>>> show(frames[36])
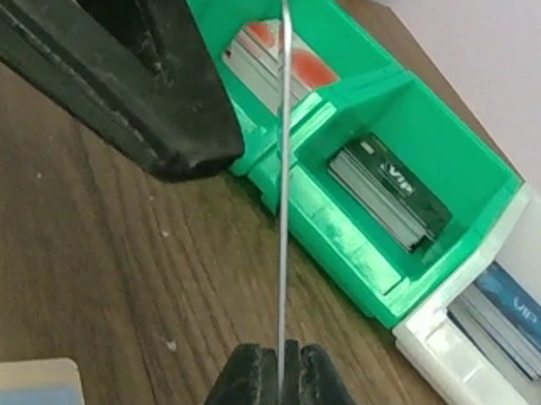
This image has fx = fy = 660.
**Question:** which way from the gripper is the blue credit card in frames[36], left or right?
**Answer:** right

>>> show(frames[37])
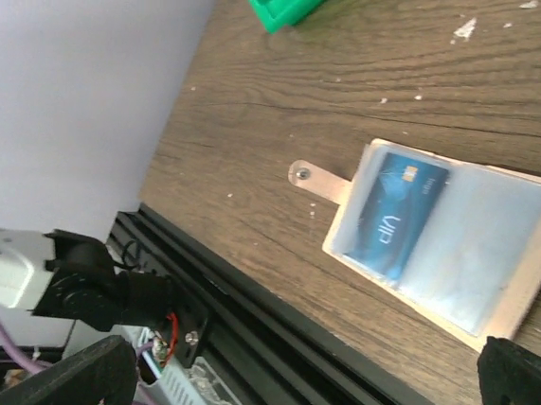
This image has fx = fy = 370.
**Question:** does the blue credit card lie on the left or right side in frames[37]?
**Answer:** right

